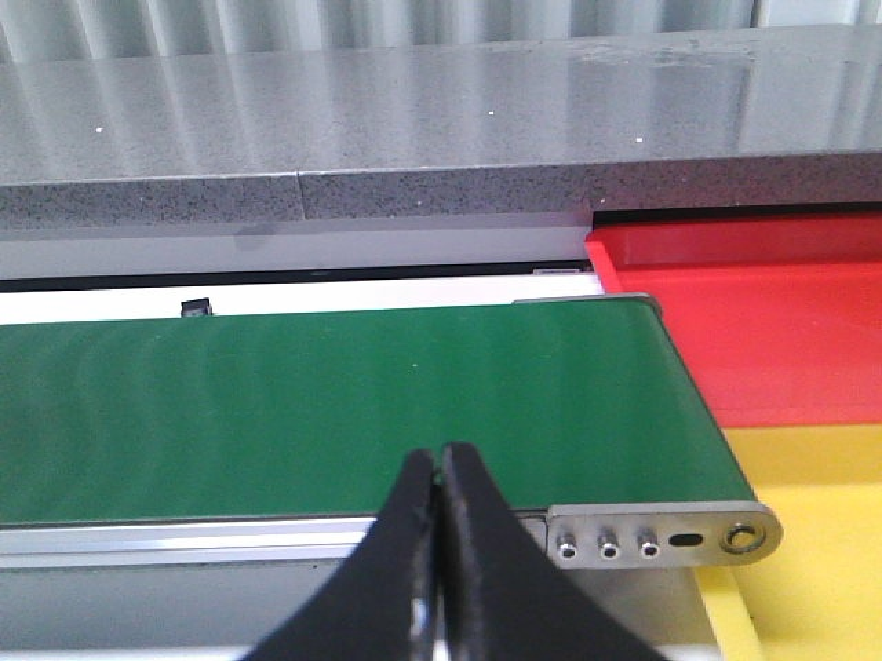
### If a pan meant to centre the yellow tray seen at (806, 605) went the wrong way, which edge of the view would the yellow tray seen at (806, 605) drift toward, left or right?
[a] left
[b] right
b

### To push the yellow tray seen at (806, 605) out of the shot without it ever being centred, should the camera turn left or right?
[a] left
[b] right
a

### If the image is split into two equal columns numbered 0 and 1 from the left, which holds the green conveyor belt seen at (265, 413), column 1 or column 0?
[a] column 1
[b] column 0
b

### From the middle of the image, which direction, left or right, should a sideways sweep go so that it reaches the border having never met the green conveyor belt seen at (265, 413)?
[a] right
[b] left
a

